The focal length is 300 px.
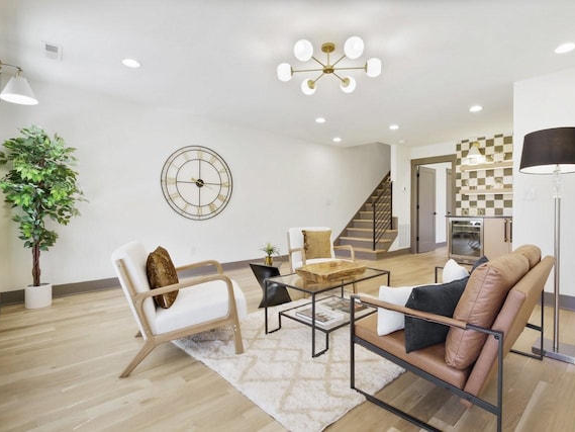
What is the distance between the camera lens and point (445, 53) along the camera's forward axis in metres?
2.77

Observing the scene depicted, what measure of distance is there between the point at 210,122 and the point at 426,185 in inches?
221

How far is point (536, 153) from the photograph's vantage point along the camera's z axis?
82.1 inches

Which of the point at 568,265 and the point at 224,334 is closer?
the point at 224,334

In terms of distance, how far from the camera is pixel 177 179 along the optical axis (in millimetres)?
4765

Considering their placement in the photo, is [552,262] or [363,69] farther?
[363,69]

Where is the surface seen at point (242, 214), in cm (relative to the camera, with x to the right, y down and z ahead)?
(-83, -2, 556)

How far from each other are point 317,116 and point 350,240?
11.0 feet

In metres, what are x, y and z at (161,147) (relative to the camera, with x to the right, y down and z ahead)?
(-1.92, -1.05, 4.63)

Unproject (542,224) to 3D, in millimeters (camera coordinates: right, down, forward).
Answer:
(2923, 92, 3325)

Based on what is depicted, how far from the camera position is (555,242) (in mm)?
2251

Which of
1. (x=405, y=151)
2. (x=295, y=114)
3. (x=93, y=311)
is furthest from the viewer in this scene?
(x=405, y=151)

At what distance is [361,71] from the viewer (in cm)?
319

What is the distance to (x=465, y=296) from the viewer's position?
1339 mm

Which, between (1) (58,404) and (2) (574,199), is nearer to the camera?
(1) (58,404)

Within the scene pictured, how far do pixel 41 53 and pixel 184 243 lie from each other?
285cm

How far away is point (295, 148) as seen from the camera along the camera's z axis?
21.0 ft

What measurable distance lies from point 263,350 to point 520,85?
402 cm

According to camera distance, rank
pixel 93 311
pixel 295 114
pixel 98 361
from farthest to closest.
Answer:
pixel 295 114 → pixel 93 311 → pixel 98 361

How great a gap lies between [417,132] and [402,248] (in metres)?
2.74

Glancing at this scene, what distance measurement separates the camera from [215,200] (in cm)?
519

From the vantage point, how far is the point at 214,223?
17.1ft

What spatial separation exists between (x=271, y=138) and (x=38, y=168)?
372 centimetres
